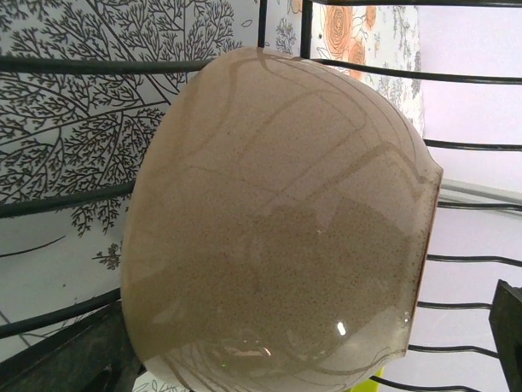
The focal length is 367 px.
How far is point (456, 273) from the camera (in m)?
0.538
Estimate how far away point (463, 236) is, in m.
0.565
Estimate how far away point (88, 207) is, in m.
0.113
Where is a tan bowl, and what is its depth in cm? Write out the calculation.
Position in the image: (278, 222)
Edges: (131, 200), (425, 260)
Apparent size = sqrt((425 - 131)^2 + (260 - 200)^2) = 300 px
Actual size ≈ 6.3 cm
Depth = focal length * actual size / apparent size = 367 * 6.3 / 300 = 7.7 cm
